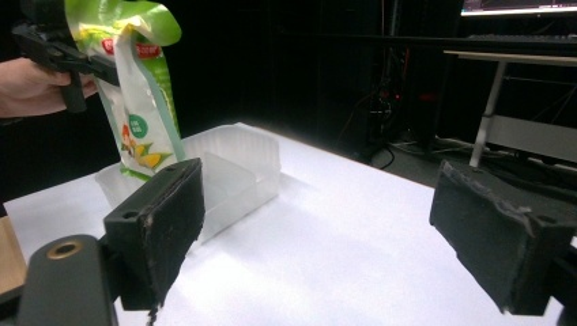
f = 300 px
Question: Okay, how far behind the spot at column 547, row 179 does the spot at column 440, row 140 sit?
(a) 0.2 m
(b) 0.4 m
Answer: b

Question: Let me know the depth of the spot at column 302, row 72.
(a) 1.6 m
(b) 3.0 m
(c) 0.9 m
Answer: a

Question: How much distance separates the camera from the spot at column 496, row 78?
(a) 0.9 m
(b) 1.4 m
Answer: b

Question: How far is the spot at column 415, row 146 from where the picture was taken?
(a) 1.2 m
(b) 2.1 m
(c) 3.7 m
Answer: b

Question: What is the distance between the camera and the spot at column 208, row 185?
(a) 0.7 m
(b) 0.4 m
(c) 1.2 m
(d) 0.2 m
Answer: b

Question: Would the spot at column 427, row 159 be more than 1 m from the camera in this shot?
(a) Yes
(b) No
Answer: a

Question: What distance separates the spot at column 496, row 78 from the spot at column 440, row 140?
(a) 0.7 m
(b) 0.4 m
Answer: a

